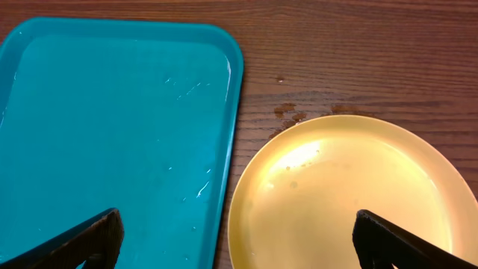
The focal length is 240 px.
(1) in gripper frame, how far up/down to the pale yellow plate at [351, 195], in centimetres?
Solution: 6.4 down
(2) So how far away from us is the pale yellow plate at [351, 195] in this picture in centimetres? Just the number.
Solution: 20.9
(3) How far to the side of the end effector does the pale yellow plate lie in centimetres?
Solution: 9.9 right
